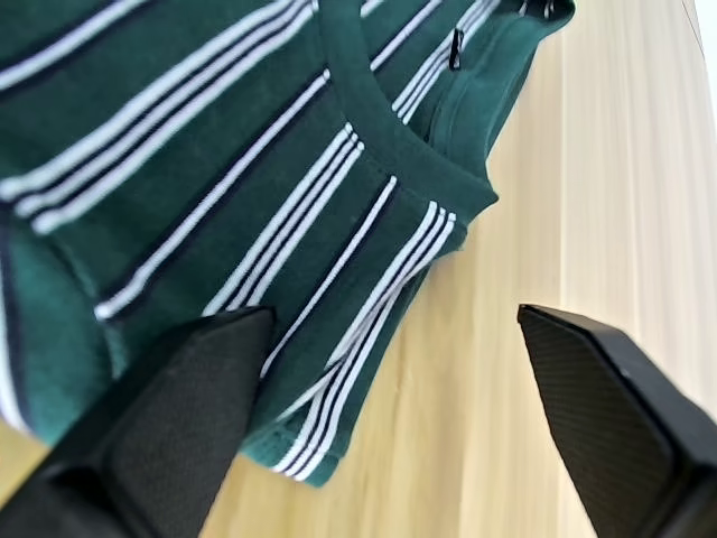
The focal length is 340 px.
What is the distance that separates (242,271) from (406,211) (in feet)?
0.233

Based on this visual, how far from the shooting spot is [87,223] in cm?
8.1

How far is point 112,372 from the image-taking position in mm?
80

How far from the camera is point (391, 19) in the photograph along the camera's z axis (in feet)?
0.508

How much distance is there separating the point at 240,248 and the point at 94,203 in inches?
1.38

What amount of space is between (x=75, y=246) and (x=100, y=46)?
0.169 ft

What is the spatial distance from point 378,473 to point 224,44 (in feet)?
0.493

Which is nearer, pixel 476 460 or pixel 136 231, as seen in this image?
pixel 136 231

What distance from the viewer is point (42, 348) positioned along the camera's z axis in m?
0.076

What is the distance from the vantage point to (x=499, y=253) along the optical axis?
19.3cm

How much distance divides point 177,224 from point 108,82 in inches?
1.54

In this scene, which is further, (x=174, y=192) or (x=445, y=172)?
(x=445, y=172)

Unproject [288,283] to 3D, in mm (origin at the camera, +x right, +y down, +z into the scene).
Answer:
(-24, -2, 107)

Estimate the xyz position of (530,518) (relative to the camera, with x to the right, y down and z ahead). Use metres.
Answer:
(0.088, 0.122, 0.180)

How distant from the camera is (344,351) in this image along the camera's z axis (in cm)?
11.4

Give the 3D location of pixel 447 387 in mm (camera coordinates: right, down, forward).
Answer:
(37, 45, 153)

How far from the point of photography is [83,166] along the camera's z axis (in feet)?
0.270

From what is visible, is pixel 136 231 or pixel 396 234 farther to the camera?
pixel 396 234

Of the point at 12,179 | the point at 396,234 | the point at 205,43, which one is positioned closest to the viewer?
the point at 12,179

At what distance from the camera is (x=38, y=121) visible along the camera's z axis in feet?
0.252

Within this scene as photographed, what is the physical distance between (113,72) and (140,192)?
32 millimetres

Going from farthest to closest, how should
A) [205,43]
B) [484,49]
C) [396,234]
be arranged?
[484,49] > [396,234] > [205,43]

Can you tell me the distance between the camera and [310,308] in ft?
0.360
